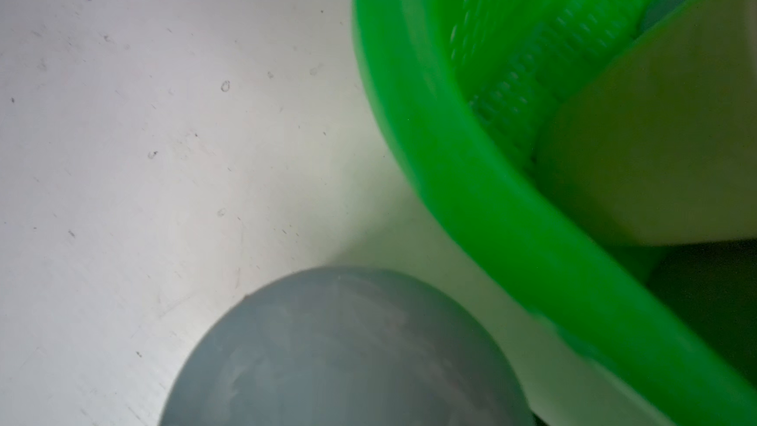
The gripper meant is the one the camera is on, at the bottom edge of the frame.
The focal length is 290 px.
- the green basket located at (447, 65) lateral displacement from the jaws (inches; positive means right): +0.6
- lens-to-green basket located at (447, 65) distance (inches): 2.1
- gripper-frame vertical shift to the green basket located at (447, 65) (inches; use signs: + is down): -3.6
